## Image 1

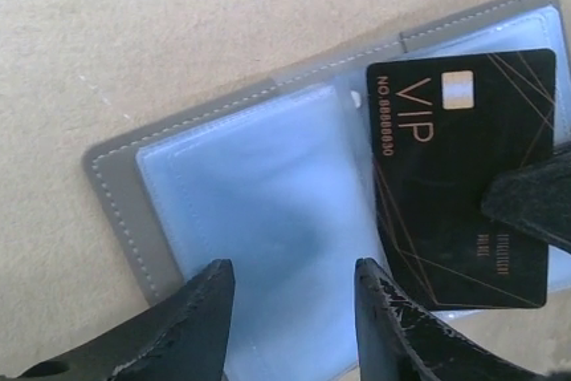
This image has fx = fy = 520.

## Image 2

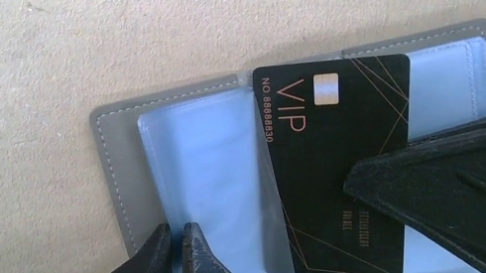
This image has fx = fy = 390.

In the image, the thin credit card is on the right.
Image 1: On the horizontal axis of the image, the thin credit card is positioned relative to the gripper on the right.
